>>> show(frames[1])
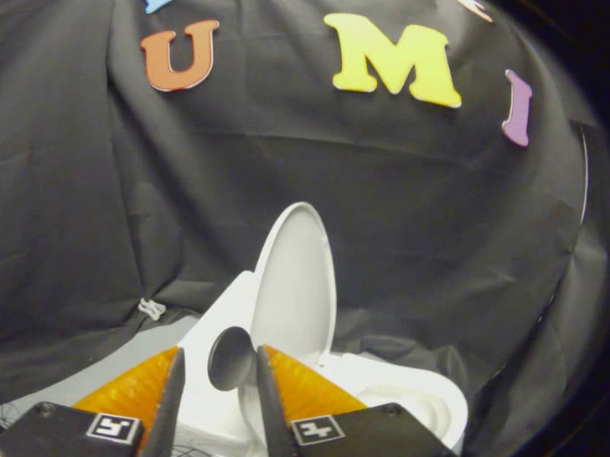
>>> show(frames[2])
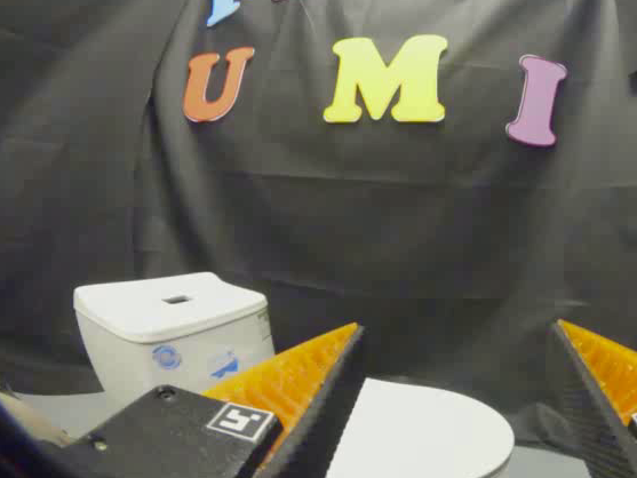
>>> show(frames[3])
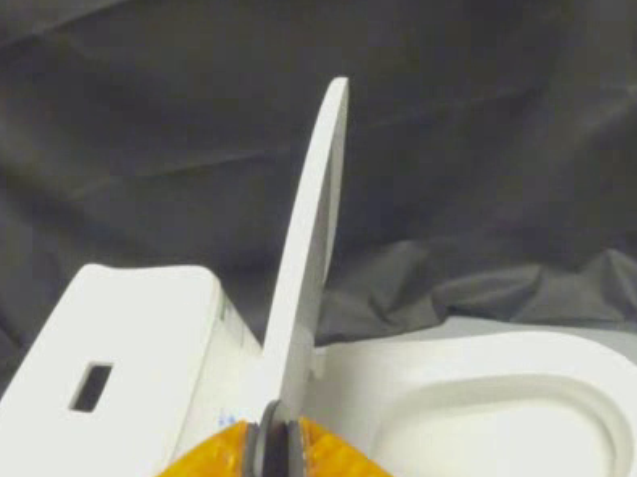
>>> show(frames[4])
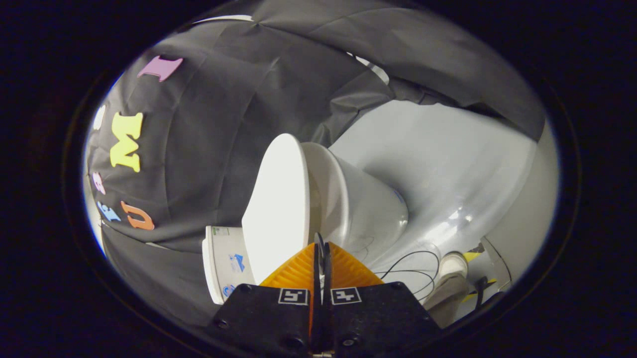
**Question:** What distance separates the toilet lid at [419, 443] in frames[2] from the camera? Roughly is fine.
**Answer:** 47 cm.

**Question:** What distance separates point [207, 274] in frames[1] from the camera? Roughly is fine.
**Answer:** 124 cm.

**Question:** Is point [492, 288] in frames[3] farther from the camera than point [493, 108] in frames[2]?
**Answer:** Yes.

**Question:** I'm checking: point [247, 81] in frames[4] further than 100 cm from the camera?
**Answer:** No.

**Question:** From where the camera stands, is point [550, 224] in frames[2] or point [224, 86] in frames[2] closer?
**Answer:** Point [550, 224] in frames[2].

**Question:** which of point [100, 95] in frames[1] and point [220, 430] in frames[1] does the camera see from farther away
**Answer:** Point [100, 95] in frames[1].

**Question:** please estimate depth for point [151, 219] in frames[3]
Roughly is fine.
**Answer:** 113 cm.

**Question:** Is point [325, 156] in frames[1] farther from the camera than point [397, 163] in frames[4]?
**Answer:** Yes.

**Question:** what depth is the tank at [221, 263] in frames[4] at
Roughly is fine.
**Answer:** 38 cm.

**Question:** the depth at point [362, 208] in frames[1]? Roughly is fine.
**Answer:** 90 cm.

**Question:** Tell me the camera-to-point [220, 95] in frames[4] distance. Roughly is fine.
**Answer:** 54 cm.

